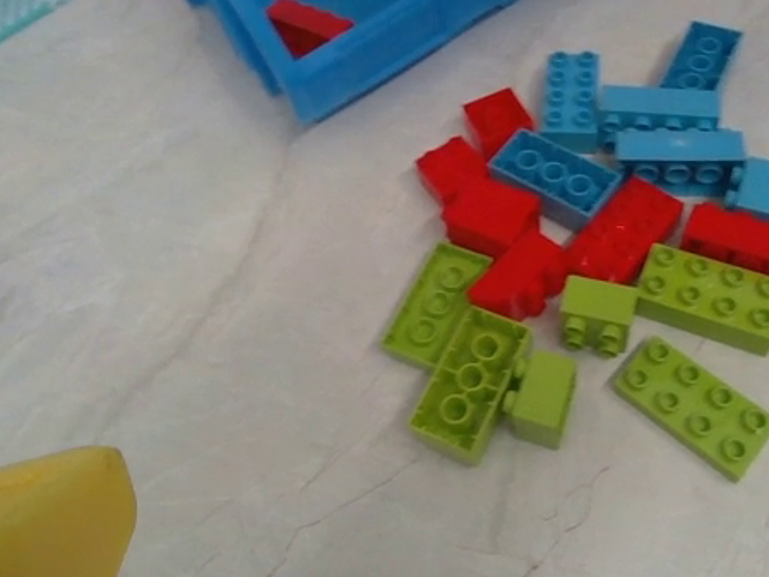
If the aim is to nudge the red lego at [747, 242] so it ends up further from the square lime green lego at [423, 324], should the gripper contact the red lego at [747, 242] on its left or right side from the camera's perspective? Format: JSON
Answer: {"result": "left"}
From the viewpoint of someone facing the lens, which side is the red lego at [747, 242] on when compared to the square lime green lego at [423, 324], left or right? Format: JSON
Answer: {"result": "left"}
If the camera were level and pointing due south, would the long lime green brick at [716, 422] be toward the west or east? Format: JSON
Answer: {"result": "west"}
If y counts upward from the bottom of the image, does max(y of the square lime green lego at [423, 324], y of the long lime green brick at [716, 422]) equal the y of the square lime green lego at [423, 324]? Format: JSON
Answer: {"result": "yes"}
